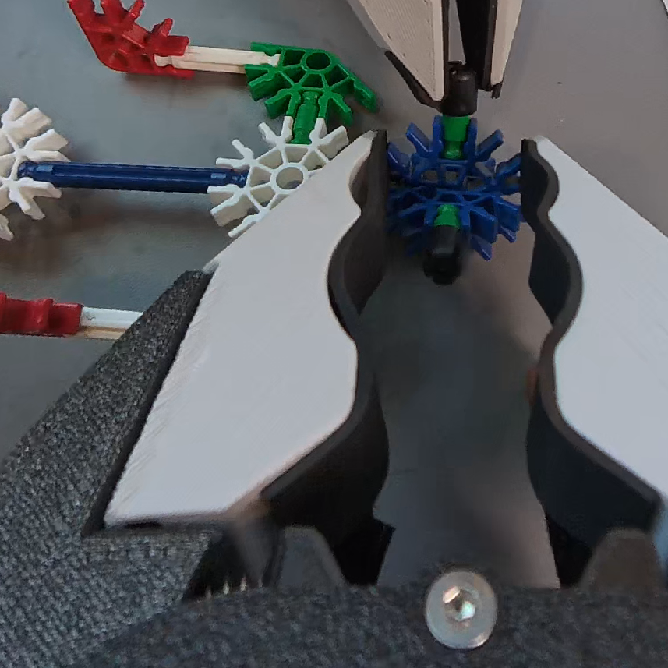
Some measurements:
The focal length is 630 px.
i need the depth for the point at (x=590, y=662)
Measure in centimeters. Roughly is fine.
5cm.

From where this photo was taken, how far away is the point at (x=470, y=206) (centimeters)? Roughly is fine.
13cm.

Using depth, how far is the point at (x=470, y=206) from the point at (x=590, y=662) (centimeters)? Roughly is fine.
10cm.

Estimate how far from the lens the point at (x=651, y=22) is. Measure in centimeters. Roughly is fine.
15cm.

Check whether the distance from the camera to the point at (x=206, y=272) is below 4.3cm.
No.

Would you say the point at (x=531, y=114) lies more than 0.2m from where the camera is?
No.

